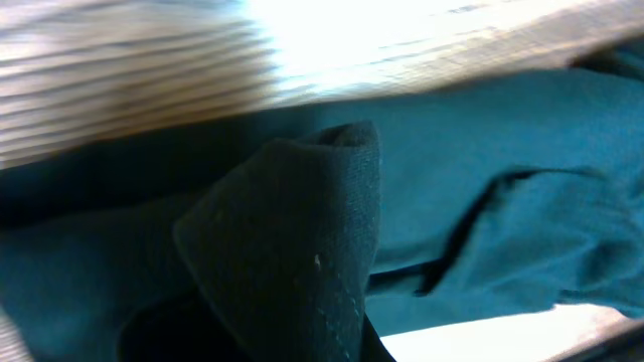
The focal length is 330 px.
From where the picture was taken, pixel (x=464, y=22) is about 15.6 centimeters away.
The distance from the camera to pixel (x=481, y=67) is 16.8 centimeters.
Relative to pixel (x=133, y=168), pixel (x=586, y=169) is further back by 2.2 centimeters.
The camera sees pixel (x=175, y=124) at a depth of 14.4 centimeters.
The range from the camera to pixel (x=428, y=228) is 17.5 centimeters.
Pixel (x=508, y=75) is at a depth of 17.0 centimeters.
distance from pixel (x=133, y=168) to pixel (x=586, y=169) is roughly 21.9 centimeters
